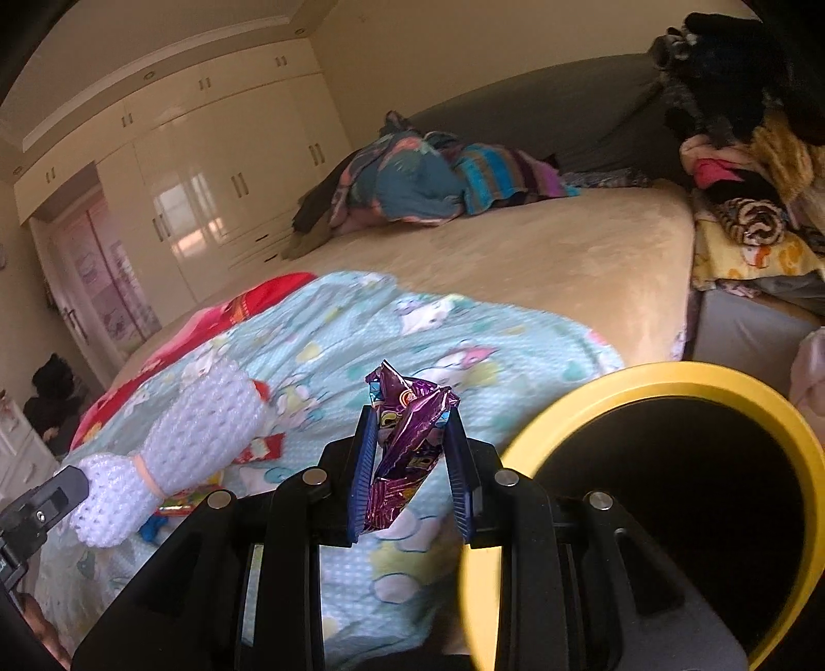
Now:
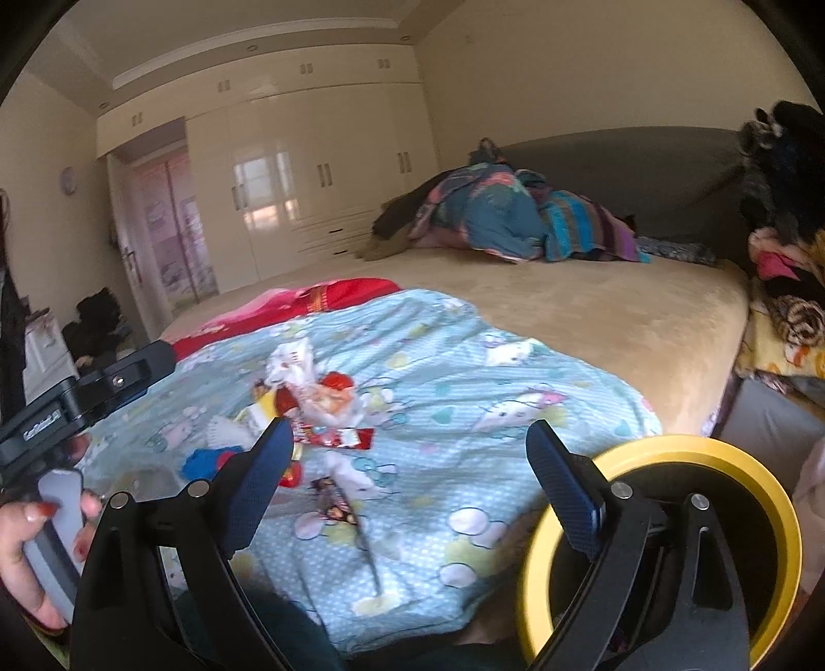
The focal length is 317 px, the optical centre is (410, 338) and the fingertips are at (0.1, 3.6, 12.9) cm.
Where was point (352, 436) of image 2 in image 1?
[261, 446]
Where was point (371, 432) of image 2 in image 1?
[281, 437]
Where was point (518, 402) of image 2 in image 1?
[439, 368]
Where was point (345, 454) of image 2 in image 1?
[258, 468]
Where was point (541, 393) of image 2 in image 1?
[463, 352]
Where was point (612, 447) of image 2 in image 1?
[563, 397]
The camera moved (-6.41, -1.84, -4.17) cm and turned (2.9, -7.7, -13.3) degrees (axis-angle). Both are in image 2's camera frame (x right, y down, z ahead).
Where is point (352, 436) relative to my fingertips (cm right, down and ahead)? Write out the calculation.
Match in image 1: (261, 446)
Lens distortion: too large to triangulate
Depth ~ 31.3 cm
Right of the camera ~ -6.0 cm
Down from the camera ~ 10.1 cm
From the fingertips = (right, down, depth) - fingertips = (-6.0, 10.1, 31.3) - (0.1, 3.6, 12.9) = (-6.1, 6.5, 18.4) cm
Between the fingers? no
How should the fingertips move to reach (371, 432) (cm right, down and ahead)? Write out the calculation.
Match in image 1: (281, 437)
Lens distortion: too large to triangulate
Depth ~ 32.7 cm
Right of the camera ~ -4.2 cm
Down from the camera ~ 10.0 cm
From the fingertips = (right, down, depth) - fingertips = (-4.2, 10.0, 32.7) - (0.1, 3.6, 12.9) = (-4.3, 6.4, 19.8) cm
Between the fingers? no
